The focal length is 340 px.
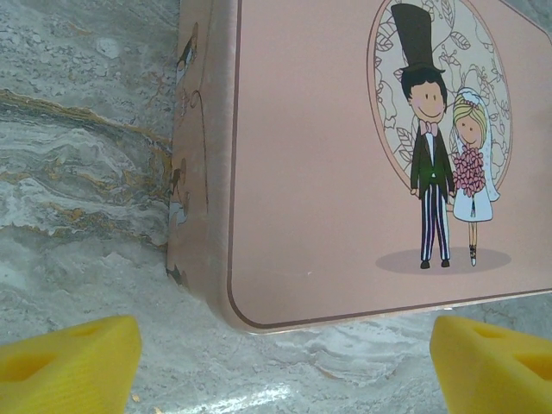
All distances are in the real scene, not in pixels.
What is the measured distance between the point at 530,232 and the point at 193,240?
0.198m

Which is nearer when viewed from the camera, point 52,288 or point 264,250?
point 264,250

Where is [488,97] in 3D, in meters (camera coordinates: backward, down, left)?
(-0.186, -0.062, -0.116)

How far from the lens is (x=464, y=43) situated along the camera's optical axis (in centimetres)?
17.7

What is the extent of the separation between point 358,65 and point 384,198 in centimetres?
5.5

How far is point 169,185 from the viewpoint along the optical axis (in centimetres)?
17.9

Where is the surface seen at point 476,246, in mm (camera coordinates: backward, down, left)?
(-171, 20, -100)

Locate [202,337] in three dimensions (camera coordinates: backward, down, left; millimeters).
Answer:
(-182, 70, 42)

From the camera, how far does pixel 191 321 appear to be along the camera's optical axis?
180mm

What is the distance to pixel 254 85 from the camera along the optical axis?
0.112 metres

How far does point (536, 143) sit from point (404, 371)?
18.6 cm

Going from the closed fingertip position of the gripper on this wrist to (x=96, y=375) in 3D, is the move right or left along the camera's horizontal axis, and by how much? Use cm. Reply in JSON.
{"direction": "left", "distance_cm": 4.2}

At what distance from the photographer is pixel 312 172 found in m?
0.122

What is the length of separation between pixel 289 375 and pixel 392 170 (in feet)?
0.467

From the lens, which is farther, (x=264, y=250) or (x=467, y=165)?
(x=467, y=165)

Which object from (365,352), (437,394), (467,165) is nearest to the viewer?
(467,165)

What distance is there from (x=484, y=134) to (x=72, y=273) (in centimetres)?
21.9

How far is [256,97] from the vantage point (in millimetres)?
112

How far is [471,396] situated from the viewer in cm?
7.5

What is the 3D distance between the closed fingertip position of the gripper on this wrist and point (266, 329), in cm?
1.7

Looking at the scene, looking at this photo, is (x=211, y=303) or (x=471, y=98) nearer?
(x=211, y=303)

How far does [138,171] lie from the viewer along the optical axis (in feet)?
0.562

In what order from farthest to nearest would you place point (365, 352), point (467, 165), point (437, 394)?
point (437, 394) → point (365, 352) → point (467, 165)

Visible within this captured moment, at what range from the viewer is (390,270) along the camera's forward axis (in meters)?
0.138

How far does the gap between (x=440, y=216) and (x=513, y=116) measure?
9.6 cm

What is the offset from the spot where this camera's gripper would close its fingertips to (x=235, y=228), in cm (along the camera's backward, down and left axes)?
(-1.2, -2.9, 1.5)

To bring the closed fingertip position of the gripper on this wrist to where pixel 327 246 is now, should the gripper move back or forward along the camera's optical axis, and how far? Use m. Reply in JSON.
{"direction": "forward", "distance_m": 0.030}
